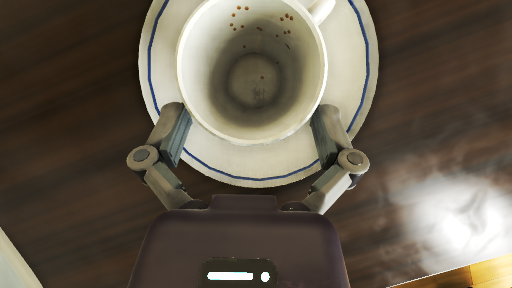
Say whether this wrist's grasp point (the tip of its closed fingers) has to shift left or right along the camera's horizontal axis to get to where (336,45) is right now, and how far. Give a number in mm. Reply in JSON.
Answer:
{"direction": "right", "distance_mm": 57}

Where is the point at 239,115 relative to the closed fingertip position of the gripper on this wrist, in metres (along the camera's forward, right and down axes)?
(0.021, -0.008, -0.001)

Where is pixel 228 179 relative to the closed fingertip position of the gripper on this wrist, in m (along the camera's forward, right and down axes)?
(0.036, -0.018, 0.045)

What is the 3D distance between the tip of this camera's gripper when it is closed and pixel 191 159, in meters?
0.063

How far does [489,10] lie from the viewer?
0.455 ft

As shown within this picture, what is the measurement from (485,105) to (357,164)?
0.494ft

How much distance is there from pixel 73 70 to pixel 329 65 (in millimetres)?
187

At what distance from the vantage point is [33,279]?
0.630ft

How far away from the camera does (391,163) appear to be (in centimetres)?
16.4

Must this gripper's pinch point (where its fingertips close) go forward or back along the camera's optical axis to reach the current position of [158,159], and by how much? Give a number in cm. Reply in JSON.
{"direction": "back", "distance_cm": 2.8}

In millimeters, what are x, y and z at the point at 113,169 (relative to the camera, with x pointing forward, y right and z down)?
(168, -117, 21)

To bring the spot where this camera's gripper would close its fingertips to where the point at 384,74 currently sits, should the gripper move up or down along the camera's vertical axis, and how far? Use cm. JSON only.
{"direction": "up", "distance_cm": 3.2}

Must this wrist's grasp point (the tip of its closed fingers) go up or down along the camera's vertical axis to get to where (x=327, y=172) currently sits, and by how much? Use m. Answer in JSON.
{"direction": "down", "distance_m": 0.030}

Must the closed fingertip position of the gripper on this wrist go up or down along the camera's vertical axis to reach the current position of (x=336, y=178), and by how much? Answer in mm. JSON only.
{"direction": "down", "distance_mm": 32}

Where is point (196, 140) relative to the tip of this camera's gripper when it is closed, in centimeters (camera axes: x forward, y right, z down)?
(3.3, -4.1, 1.6)

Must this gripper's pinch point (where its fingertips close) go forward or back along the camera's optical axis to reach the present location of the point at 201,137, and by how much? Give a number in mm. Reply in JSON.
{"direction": "forward", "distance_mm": 33}

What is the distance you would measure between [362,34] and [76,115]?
21.5 cm

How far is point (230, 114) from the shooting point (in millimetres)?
137

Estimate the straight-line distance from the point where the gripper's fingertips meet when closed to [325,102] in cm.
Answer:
6.2

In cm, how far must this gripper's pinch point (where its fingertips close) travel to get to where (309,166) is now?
6.4
